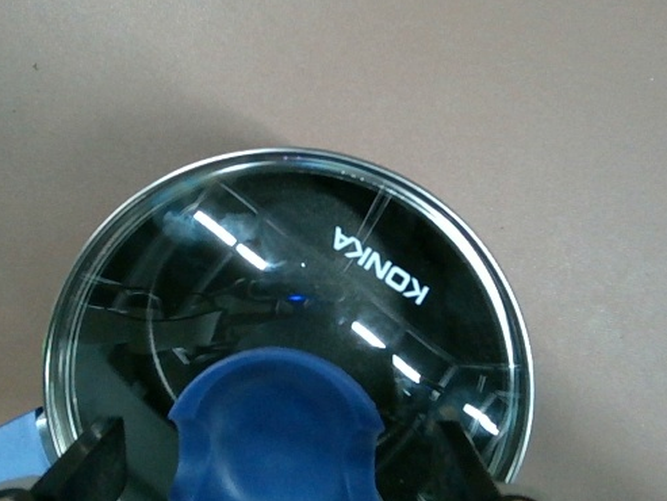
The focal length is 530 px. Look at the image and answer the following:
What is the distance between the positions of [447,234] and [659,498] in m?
0.221

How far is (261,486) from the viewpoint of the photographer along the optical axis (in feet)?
0.459

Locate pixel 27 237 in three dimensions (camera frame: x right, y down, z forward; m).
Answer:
(-0.154, -0.006, 0.257)

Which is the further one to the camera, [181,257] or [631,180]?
[631,180]

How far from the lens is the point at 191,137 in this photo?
0.254m

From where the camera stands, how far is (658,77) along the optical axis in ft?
0.841

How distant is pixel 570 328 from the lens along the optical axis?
270 millimetres

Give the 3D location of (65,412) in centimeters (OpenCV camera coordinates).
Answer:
(-9.5, 5.8, 18.2)

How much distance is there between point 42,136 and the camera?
0.825ft

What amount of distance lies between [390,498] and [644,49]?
235 millimetres

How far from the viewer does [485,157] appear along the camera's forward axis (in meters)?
0.259

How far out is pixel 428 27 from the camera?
0.250 meters

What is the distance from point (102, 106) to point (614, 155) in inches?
9.90

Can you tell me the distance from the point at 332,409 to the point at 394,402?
0.058 meters

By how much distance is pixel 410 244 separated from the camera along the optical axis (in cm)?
18.1

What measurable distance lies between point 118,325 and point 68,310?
0.018 metres

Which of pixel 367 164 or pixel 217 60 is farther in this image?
pixel 217 60

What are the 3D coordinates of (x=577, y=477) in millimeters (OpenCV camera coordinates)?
(129, 120, 280)

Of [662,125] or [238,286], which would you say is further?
[662,125]

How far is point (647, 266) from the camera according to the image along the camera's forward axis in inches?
10.52

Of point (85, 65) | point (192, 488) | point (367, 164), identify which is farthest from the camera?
point (85, 65)

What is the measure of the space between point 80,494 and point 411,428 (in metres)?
0.114

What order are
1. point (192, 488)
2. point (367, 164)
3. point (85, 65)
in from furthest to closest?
1. point (85, 65)
2. point (367, 164)
3. point (192, 488)
